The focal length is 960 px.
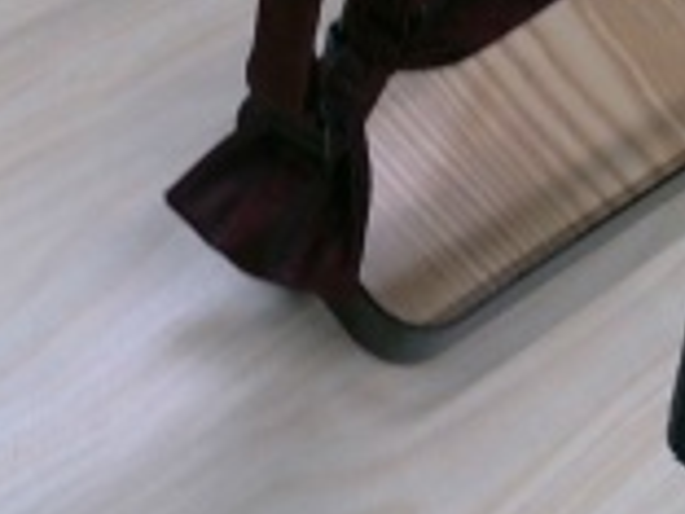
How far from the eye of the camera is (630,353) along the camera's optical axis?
1.041 ft

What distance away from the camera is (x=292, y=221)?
0.841 ft

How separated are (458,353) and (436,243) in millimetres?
36

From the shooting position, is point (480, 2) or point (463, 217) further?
point (463, 217)

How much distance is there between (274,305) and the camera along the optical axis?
306 millimetres

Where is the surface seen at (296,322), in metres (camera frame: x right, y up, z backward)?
(-0.016, -0.021, -0.304)

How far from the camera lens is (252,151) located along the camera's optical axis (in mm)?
247

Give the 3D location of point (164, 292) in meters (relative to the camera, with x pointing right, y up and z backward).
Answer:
(-0.058, -0.011, -0.302)

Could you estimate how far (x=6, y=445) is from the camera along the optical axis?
270 millimetres

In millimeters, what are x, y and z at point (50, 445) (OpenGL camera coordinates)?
(-87, -56, -272)

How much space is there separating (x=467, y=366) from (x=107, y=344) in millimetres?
113

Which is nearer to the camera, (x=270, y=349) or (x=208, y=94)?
(x=270, y=349)

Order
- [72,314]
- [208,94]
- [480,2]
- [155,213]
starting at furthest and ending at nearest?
[208,94] > [155,213] > [72,314] > [480,2]

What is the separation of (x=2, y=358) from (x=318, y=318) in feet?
0.33

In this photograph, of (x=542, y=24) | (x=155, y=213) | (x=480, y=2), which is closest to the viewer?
(x=480, y=2)

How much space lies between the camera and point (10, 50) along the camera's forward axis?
1.105 ft

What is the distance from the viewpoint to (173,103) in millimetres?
336

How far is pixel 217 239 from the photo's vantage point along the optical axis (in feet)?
0.86

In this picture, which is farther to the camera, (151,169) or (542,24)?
(542,24)

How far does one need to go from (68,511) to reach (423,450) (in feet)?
0.35

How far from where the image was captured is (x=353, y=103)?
0.23 m

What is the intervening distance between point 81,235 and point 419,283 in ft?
0.36
